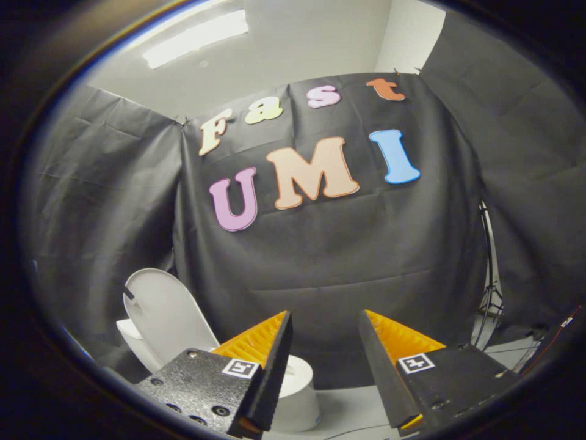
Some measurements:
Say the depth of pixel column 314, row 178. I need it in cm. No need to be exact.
76 centimetres
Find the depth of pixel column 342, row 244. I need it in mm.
675 millimetres
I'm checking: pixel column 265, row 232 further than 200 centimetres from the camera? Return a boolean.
false
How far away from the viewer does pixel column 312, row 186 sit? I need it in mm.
758 millimetres
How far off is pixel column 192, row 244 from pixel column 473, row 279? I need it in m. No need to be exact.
1.29 metres
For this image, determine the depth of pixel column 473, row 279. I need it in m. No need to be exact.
0.48 metres
